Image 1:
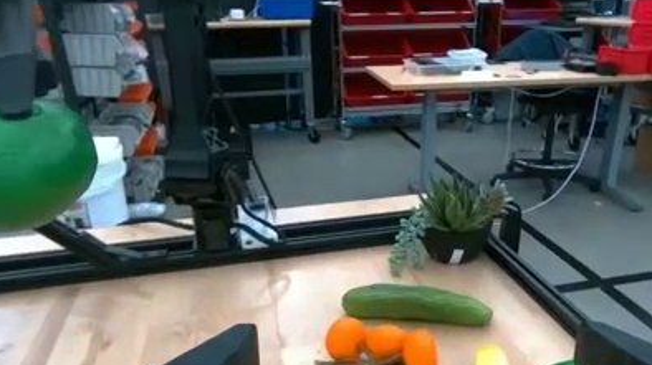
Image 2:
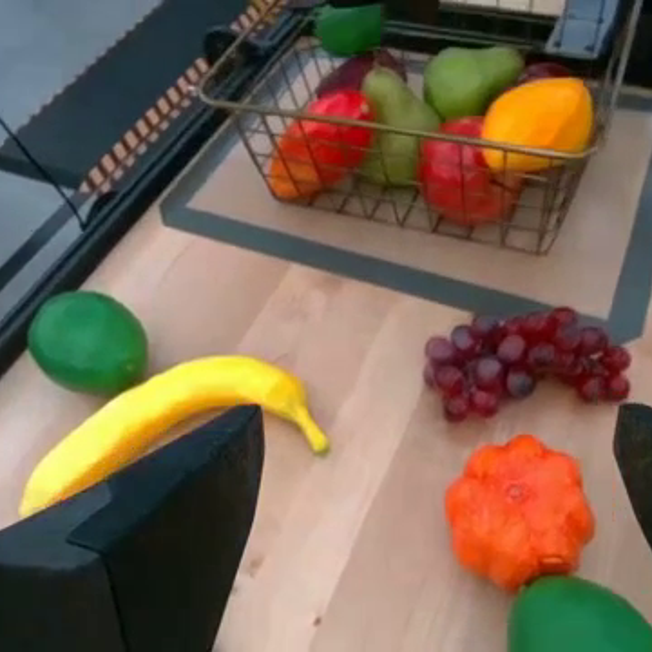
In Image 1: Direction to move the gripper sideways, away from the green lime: right.
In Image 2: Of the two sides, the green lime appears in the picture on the left.
